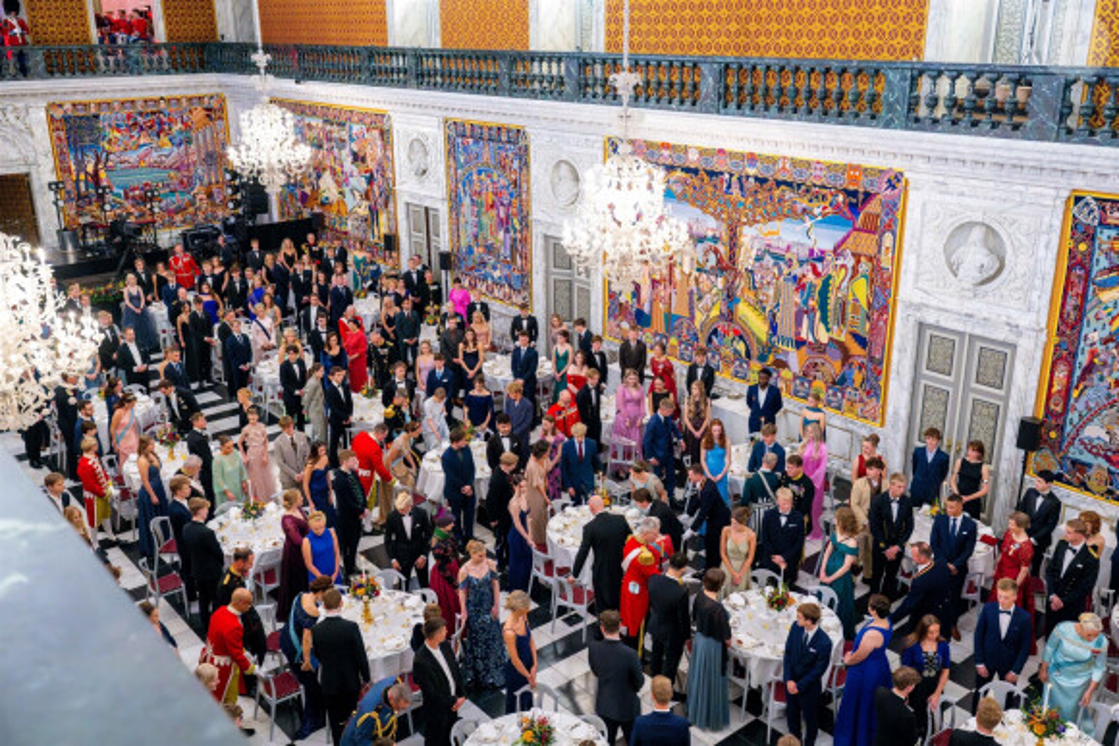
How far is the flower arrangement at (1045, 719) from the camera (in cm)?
633.6
